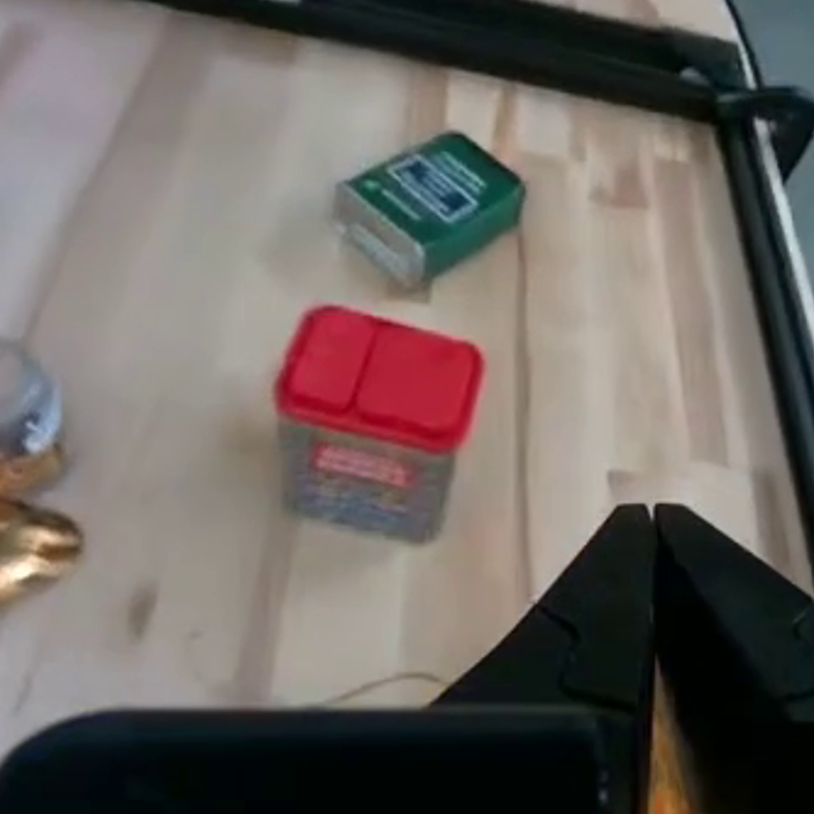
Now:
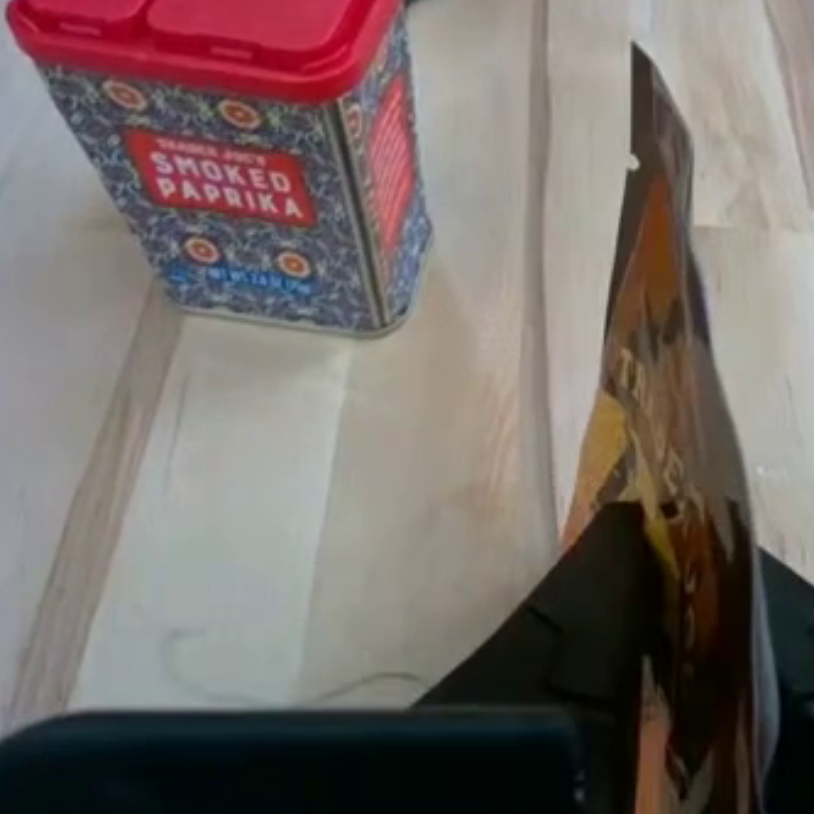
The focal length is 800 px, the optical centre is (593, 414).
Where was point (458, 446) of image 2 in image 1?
[476, 618]
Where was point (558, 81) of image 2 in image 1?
[533, 351]
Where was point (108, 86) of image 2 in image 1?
[320, 428]
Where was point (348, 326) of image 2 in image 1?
[408, 537]
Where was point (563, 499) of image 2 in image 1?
hidden
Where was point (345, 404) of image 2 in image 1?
[405, 587]
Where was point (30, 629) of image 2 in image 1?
hidden
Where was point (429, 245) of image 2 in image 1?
[452, 475]
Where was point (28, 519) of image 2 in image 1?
[212, 660]
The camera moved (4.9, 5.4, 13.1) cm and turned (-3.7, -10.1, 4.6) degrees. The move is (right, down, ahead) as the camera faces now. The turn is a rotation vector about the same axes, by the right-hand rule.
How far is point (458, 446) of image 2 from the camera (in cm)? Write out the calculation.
Match in image 1: (476, 618)
Lens distortion: small
With the camera's turn undone = (476, 618) rotated by (3.7, 10.1, -4.6) degrees = (633, 565)
Shift in x = 633 - 458 = 175 px
Pixels from centre = 633 - 593 = 40 px
Depth = (focal length * move right - pixels from centre * move ahead) / shift = (800 * 4.9 - 40 * 13.1) / 175 = (3920 - 524) / 175 = 3396 / 175 = 19.4 cm
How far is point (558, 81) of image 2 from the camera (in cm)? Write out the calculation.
Match in image 1: (533, 351)
Lens distortion: small
With the camera's turn undone = (533, 351) rotated by (3.7, 10.1, -4.6) degrees = (667, 298)
Shift in y = 298 - 81 = 217 px
Pixels from centre = 298 - 414 = -116 px
Depth = (focal length * move down - pixels from centre * move ahead) / shift = (800 * 5.4 - (-116) * 13.1) / 217 = (4320 - (-1519.6)) / 217 = 5839.6 / 217 = 26.9 cm
